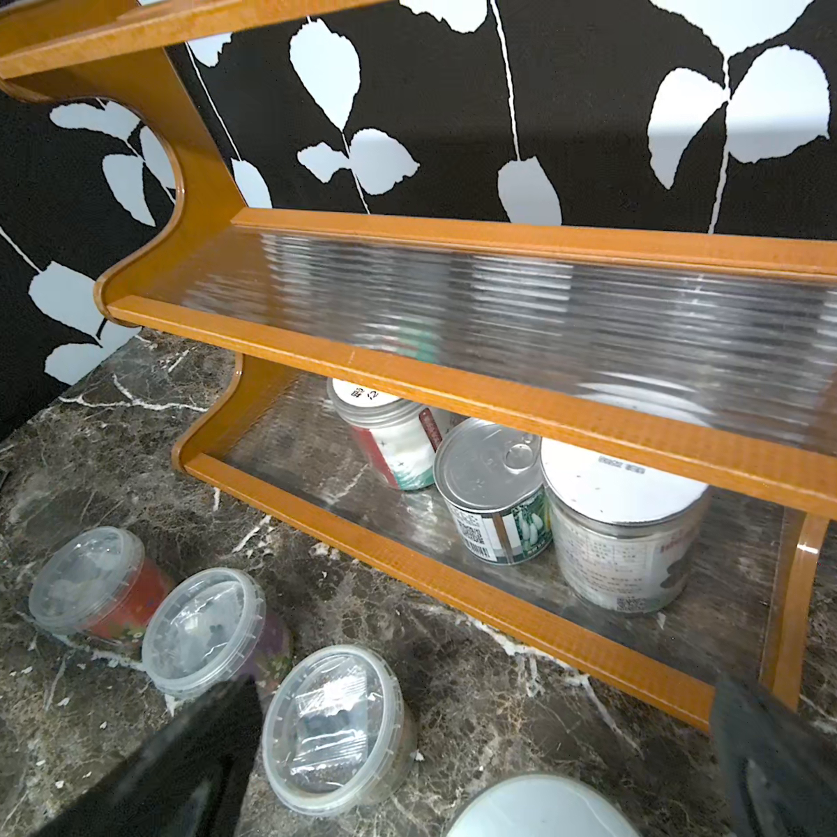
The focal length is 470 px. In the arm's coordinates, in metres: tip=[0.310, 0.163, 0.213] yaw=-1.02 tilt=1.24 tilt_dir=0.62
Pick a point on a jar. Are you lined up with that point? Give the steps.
Jar: pixel (533, 808)
Where the gripper would land if lowered vertically: (538, 792)
Error right in the image ≈ -0.001 m
Error up in the image ≈ -0.004 m
Image right, in the arm's axes = (cos(yaw), sin(yaw)) = (cos(-1.02), sin(-1.02)) = (0.523, -0.852)
Image up, in the arm's axes = (-sin(yaw), cos(yaw)) = (0.852, 0.523)
Move = error right * image right + error up * image up = -0.001 * (0.523, -0.852) + (-0.004) * (0.852, 0.523) = (-0.004, -0.001) m
Goal = tip + move = (0.310, 0.163) + (-0.004, -0.001) = (0.306, 0.162) m
Distance to move = sqrt((-0.004)^2 + (-0.001)^2) = 0.004 m
Lined up (within 0.02 m)? 0.004 < 0.02, so yes
